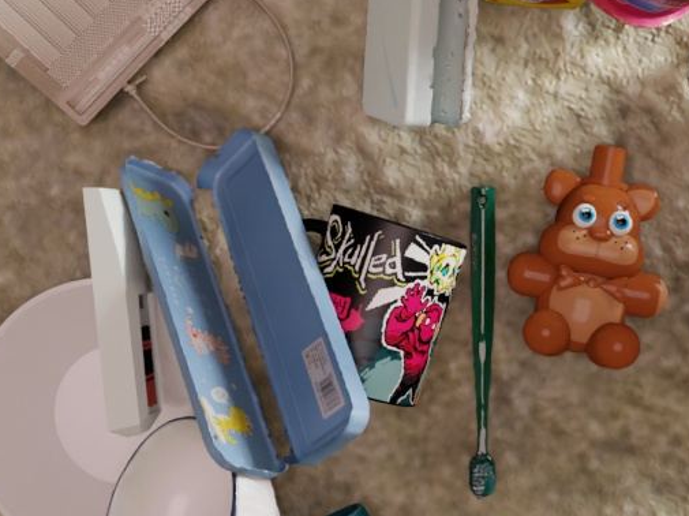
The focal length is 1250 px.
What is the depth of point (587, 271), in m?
0.70
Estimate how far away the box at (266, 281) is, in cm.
69.8
